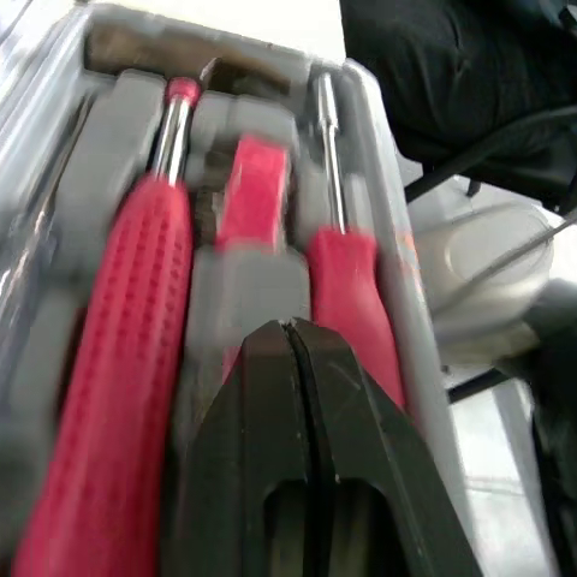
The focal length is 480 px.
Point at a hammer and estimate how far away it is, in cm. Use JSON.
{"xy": [117, 48], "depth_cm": 16.3}
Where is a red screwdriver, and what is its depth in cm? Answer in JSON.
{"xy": [346, 305], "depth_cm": 11.9}
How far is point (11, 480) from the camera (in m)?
0.087
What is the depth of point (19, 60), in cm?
14.6
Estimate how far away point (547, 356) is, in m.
0.232
